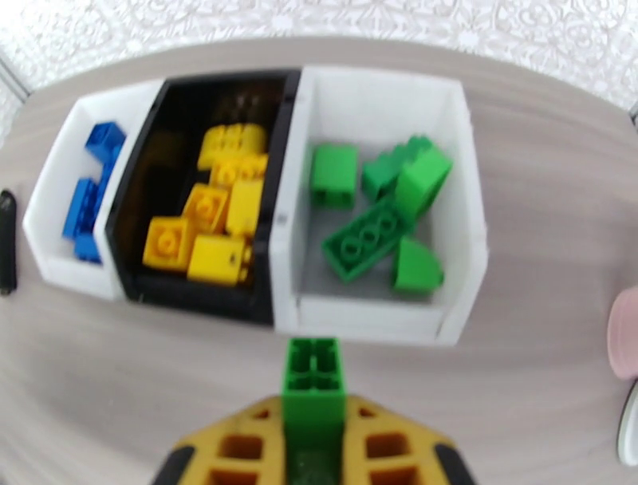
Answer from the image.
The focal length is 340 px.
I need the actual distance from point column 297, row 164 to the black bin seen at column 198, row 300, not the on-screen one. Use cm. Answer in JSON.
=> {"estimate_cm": 10.9}
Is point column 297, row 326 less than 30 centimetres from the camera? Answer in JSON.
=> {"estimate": true}
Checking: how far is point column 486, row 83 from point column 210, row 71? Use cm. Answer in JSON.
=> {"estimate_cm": 32.1}
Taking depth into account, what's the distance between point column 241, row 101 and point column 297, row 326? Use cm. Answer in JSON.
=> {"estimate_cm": 18.0}
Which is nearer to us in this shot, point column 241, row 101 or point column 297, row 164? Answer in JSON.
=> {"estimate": "point column 297, row 164"}
